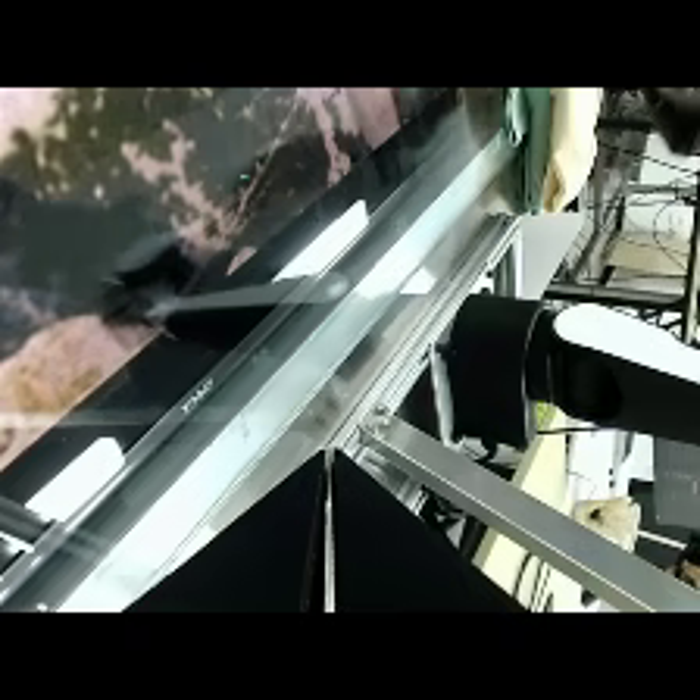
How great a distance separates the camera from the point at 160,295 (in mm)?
392

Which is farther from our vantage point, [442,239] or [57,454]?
[442,239]

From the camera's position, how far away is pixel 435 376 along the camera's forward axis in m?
0.669

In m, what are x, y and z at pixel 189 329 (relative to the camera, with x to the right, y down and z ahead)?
(-0.077, -0.018, 0.418)

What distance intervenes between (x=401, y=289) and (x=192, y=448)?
269 mm

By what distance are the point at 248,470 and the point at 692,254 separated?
2.497 m

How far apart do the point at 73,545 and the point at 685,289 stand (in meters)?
2.684

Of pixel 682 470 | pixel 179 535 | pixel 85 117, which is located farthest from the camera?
pixel 682 470

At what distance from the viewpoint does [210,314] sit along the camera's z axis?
0.432 m

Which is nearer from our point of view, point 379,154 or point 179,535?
point 179,535

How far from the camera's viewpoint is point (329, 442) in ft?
1.838

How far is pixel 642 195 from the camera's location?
148.87 inches

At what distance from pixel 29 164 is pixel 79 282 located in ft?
0.188

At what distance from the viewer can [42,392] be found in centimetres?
33.6

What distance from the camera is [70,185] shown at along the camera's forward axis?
0.327 meters

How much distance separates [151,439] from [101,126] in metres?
0.163

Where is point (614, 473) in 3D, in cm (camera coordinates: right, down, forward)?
(67.3, 26.2, 176.0)

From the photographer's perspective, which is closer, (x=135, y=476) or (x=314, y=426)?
(x=135, y=476)

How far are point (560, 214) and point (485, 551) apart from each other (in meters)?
0.464

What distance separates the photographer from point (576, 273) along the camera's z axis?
3.632m

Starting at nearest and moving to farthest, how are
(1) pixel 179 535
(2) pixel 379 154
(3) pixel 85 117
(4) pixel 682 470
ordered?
(3) pixel 85 117, (1) pixel 179 535, (2) pixel 379 154, (4) pixel 682 470

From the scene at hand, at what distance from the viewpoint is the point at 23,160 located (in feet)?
1.003

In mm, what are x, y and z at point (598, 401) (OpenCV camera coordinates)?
(226, 33, 625)
